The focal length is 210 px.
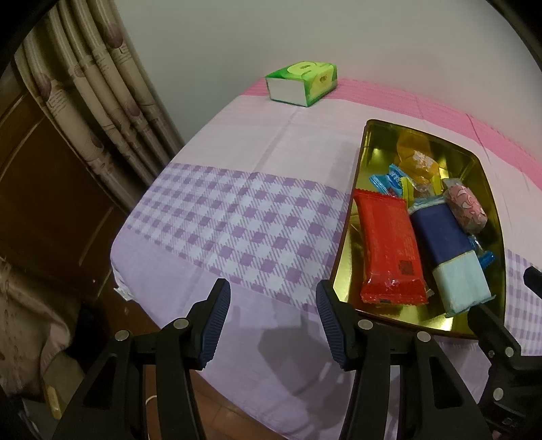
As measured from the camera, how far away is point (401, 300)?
0.414 ft

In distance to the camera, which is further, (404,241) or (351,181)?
(351,181)

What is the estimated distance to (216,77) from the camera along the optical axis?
54.4 centimetres

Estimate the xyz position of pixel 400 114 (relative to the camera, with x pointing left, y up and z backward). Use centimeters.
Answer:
(-25.1, 22.1, -30.3)

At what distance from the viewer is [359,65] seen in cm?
36.0

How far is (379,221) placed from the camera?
0.16m

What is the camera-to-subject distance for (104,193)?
2.396 feet

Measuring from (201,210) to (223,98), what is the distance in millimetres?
575

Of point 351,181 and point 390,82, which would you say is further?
point 390,82

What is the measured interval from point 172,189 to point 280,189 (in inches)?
6.69

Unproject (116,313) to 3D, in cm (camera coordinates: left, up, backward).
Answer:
(80.6, -43.9, -79.5)

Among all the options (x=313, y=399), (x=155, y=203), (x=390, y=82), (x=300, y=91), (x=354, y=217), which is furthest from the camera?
(x=390, y=82)

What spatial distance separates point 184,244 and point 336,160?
221mm

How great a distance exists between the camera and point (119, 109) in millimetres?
562

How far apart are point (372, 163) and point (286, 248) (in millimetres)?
164

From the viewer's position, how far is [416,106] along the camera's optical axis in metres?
0.32

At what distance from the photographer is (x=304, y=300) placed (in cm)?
17.6
